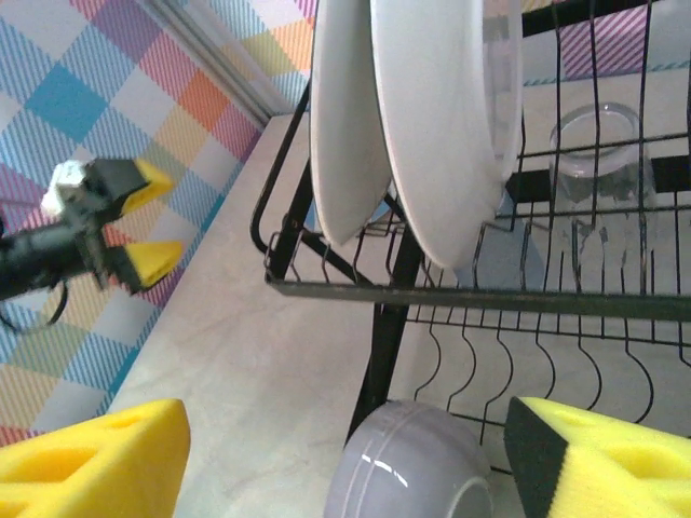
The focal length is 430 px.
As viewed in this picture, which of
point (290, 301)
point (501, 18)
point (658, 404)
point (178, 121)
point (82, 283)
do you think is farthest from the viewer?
point (178, 121)

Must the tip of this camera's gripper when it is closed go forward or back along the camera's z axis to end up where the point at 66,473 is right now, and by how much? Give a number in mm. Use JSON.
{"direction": "back", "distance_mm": 20}

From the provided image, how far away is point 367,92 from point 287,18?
616 mm

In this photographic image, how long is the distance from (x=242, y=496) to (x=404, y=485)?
317 mm

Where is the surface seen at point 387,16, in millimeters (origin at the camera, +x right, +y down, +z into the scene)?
(15, -77, 133)

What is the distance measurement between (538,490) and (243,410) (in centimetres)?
53.9

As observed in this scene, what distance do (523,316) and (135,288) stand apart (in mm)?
405

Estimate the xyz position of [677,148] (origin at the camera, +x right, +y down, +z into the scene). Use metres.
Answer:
(0.346, -0.115, 0.431)

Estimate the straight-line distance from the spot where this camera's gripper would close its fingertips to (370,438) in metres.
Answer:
0.220

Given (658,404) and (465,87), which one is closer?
(465,87)

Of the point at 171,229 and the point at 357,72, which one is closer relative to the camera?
the point at 357,72

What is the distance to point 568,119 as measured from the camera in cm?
32.2

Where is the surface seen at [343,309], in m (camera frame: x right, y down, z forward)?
(0.005, 0.064, 0.559)

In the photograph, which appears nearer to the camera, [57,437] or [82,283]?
[57,437]

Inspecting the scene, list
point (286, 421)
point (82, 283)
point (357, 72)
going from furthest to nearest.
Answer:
point (82, 283) → point (286, 421) → point (357, 72)

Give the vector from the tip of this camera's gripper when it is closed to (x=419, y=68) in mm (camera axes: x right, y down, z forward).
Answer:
(25, -101, 51)

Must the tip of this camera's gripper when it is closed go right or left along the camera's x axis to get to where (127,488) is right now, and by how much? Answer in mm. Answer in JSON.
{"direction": "left", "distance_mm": 37}

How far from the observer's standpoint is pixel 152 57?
2.463ft

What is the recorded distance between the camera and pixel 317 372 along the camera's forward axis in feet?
1.745

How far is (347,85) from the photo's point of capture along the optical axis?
15.1 cm

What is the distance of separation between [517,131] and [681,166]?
27.4 cm

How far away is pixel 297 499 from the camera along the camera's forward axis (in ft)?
1.532

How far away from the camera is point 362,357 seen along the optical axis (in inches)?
20.07

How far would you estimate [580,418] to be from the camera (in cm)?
7.9

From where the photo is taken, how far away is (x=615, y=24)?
0.478 meters

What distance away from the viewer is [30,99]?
625mm

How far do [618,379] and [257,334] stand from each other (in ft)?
1.458
